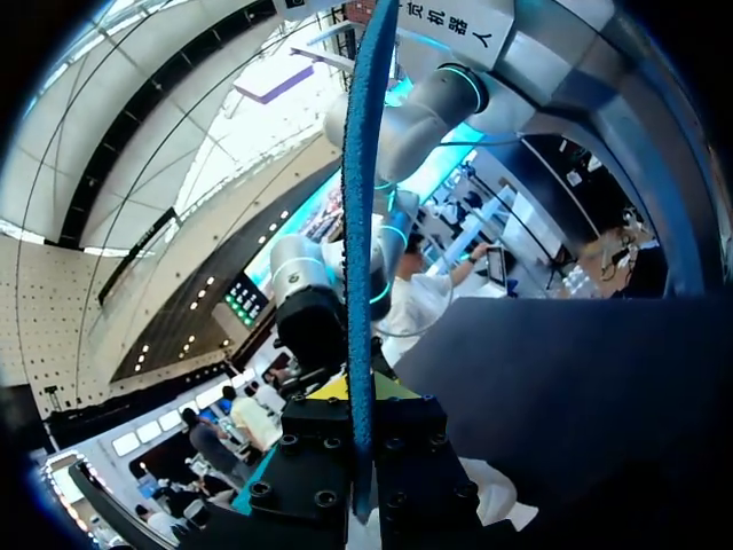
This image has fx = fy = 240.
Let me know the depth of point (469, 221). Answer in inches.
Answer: Roughly 85.3 inches from the viewpoint.
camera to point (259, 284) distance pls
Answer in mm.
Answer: Its depth is about 6298 millimetres.
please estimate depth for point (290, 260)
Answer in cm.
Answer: Depth: 38.1 centimetres.
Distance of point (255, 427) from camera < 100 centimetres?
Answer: no
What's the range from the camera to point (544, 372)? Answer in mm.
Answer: Looks like 274 millimetres.
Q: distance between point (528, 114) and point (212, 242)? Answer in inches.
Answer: Approximately 238.1 inches.
